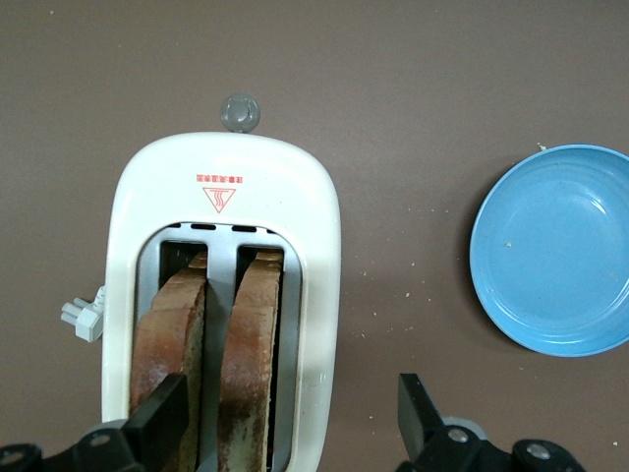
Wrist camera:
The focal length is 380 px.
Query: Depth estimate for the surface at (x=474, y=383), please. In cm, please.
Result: 38.2
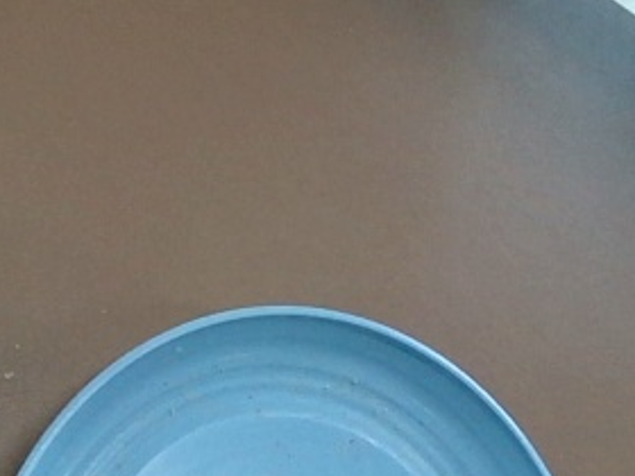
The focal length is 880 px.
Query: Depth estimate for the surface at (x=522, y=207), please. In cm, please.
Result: 39.3
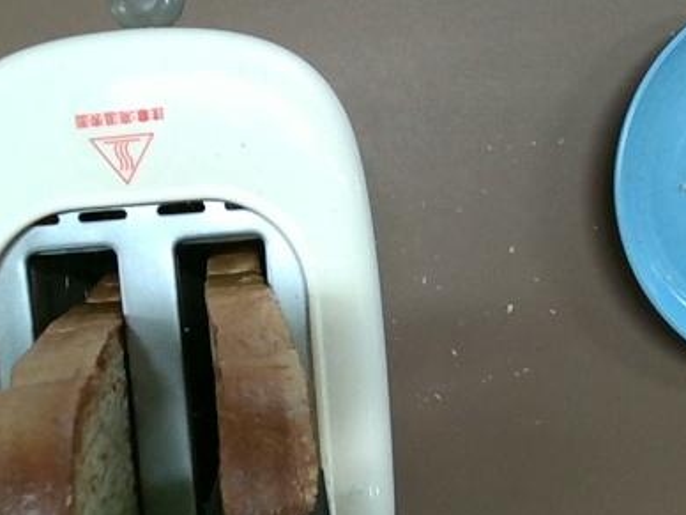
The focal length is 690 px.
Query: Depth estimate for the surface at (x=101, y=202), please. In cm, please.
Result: 18.4
